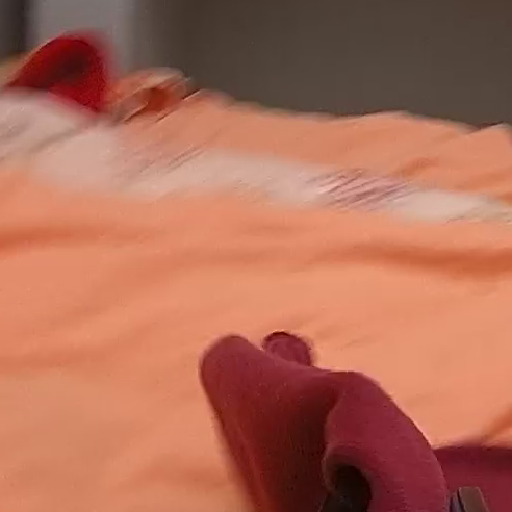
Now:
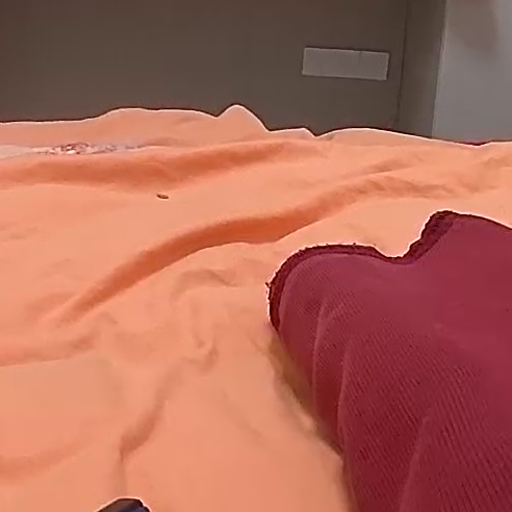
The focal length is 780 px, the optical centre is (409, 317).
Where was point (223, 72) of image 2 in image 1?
[463, 70]
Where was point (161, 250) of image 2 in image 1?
out of view
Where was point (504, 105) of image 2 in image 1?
out of view
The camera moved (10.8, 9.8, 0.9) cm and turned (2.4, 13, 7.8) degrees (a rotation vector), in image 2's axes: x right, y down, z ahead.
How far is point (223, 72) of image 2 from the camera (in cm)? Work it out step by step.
Same point in image 1: (463, 70)
Lens distortion: too large to triangulate
Estimated depth ≈ 220.5 cm
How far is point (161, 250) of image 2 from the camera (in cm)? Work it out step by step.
Same point in image 1: out of view, so can't triangulate
Estimated depth ≈ 40.3 cm
